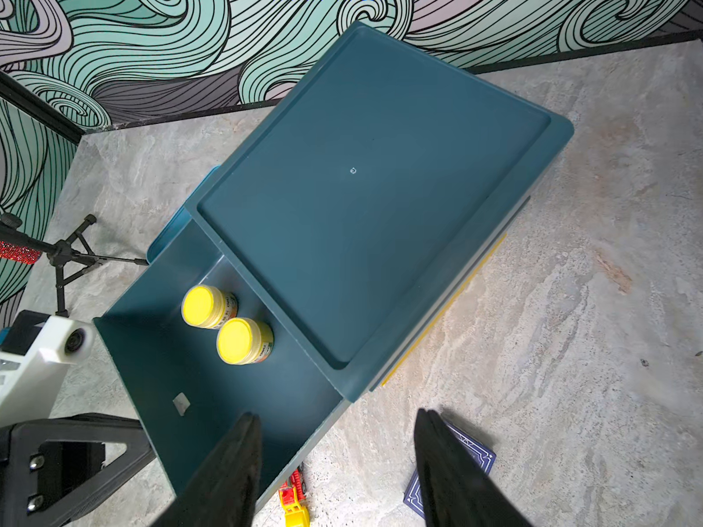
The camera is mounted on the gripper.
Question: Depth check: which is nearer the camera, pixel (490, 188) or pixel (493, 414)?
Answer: pixel (490, 188)

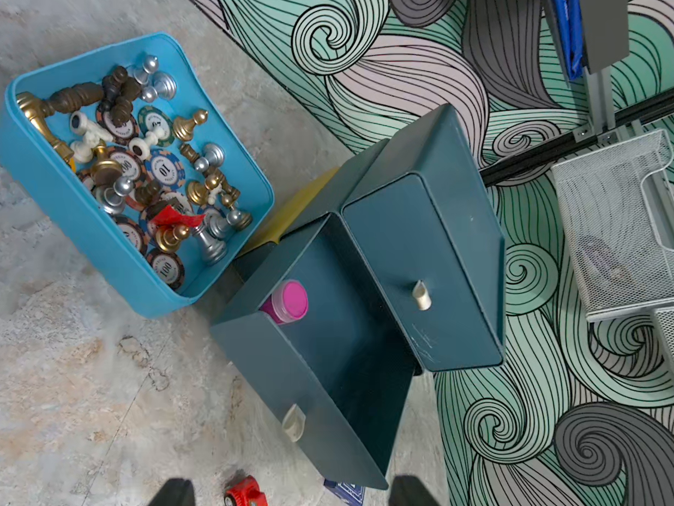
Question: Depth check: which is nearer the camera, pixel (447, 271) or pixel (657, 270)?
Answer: pixel (447, 271)

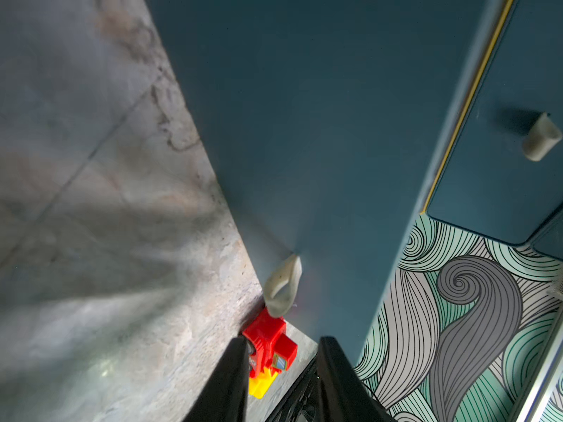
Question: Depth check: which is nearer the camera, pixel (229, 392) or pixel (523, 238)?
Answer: pixel (229, 392)

